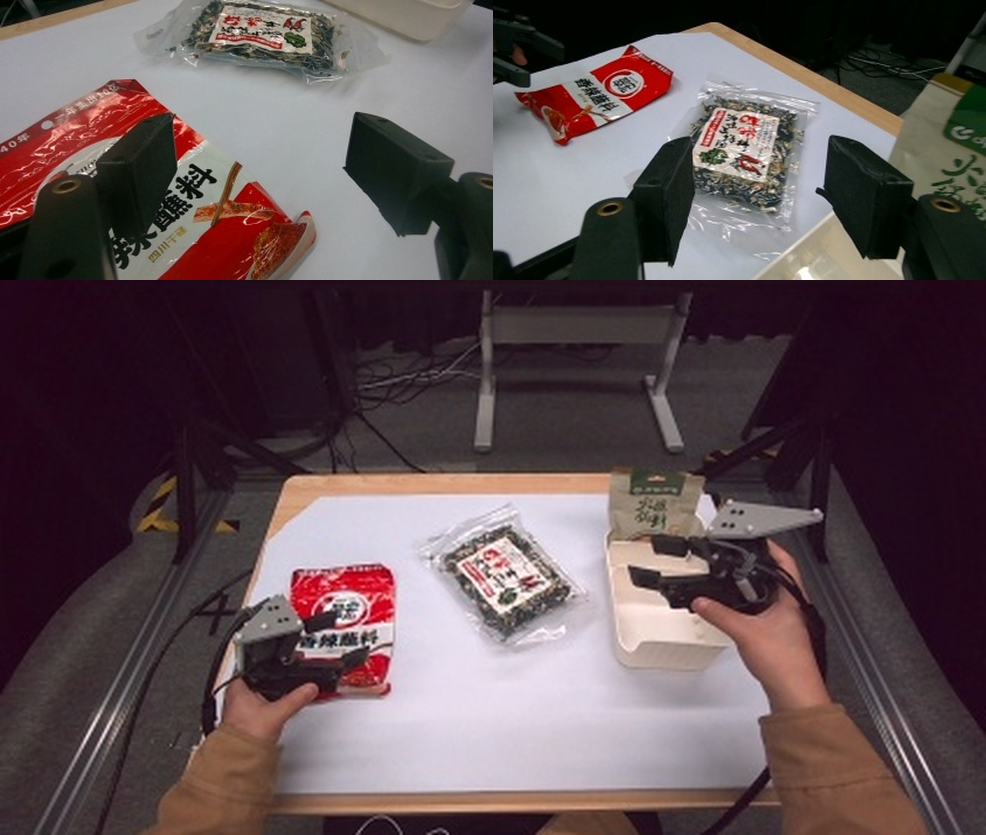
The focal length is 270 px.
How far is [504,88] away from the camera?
0.465 meters

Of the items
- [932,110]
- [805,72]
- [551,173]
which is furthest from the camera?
[805,72]

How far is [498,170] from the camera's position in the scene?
34.4cm

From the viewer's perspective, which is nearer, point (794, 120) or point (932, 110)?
point (932, 110)

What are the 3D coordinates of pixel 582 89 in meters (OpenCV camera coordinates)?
(-0.267, -0.086, 0.450)

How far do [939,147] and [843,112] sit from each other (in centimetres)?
21.6

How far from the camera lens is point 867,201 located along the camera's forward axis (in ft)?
0.242

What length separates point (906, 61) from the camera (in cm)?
183.6

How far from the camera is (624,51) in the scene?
56.1cm

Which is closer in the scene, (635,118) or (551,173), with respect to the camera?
(551,173)

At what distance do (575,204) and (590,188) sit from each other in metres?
0.026

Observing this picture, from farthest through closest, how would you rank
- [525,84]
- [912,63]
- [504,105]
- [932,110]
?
1. [912,63]
2. [504,105]
3. [525,84]
4. [932,110]

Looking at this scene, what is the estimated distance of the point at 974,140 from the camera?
0.199 metres

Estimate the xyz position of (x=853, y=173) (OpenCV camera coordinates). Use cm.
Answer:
(3.4, 1.0, 8.0)

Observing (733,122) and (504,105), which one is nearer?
(733,122)

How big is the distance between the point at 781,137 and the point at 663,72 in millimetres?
249

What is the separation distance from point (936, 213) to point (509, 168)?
0.449 metres

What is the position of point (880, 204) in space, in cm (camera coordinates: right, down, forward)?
(3.7, 1.7, 7.0)

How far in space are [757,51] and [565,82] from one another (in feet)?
1.271

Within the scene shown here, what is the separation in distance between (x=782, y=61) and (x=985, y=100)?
1.382 feet

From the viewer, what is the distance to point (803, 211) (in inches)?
12.18

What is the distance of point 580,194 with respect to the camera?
321 millimetres

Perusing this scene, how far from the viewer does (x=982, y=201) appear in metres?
0.209
